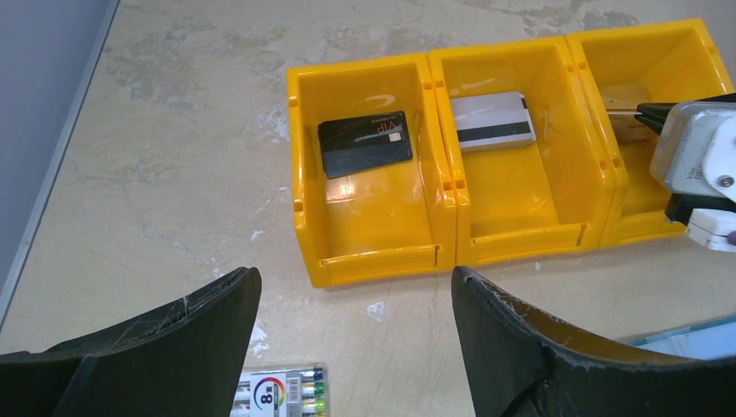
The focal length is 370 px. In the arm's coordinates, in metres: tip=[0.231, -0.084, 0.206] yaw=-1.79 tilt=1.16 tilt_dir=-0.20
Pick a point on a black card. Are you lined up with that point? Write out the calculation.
Black card: pixel (364, 142)
Going straight down, the gripper lands at: (371, 311)
Error right in the image ≈ -0.007 m
Error up in the image ≈ 0.161 m
Image right, in the arm's axes = (cos(yaw), sin(yaw)) = (cos(-1.79), sin(-1.79)) = (-0.217, -0.976)
Image up, in the arm's axes = (-sin(yaw), cos(yaw)) = (0.976, -0.217)
Move = error right × image right + error up × image up = -0.007 × (-0.217, -0.976) + 0.161 × (0.976, -0.217) = (0.159, -0.028) m
Target = tip + move = (0.231, -0.084) + (0.159, -0.028) = (0.390, -0.112) m
Length of the move = √(0.159² + (-0.028)²) = 0.161 m
Lined up (within 0.02 m)? 0.161 ≥ 0.02, so no
